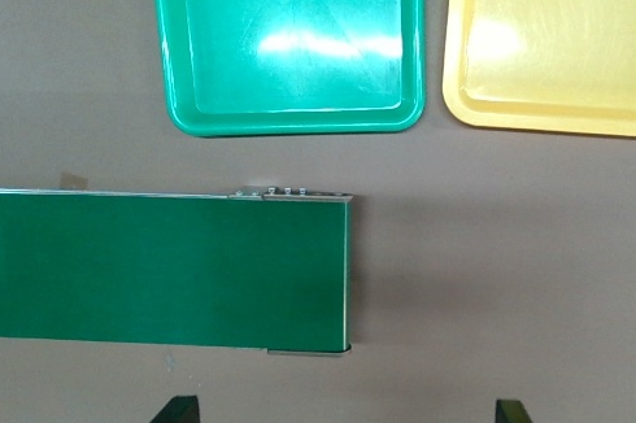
lateral/vertical alignment correction for the green tray located at (291, 13)
Report lengths in inches. Return JSON. Count right and up as positive. Answer: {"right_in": -3.1, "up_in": 9.1}
If the gripper moves 20 inches in the direction it points, is it still short of the green tray located at (291, 13), or not? Return JSON. Answer: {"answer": false}
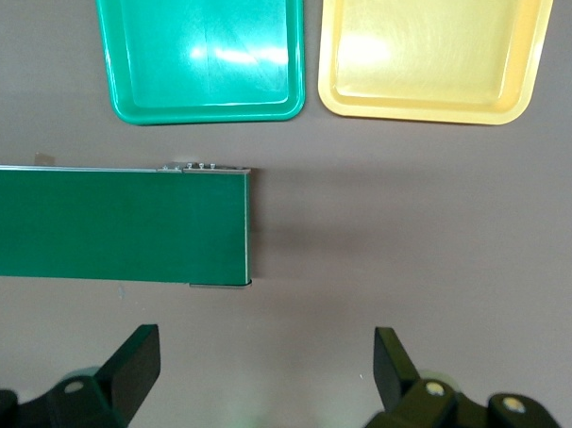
lateral/vertical alignment correction for the green tray located at (202, 50)
Report lengths in inches. Return JSON. Positive means right and up. Answer: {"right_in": -4.2, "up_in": 8.7}
If the gripper moves 6 inches in the direction it points, is it still short of the green tray located at (202, 50), or not? Return JSON. Answer: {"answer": true}
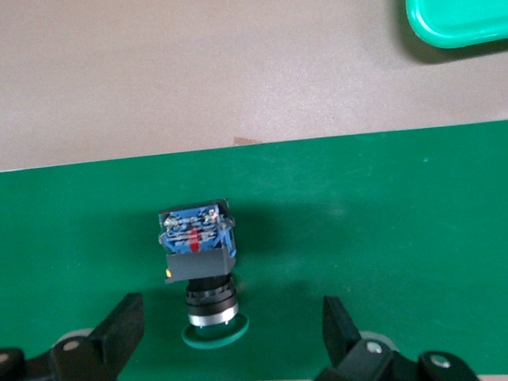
lateral/vertical alignment correction for the green tray located at (443, 23)
Report lengths in inches. Return JSON. Count right and up as positive. Answer: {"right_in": 5.9, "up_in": 6.9}
If the gripper moves 1 inch in the direction it points, is it still short of the green tray located at (443, 23), or not? Return JSON. Answer: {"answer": true}
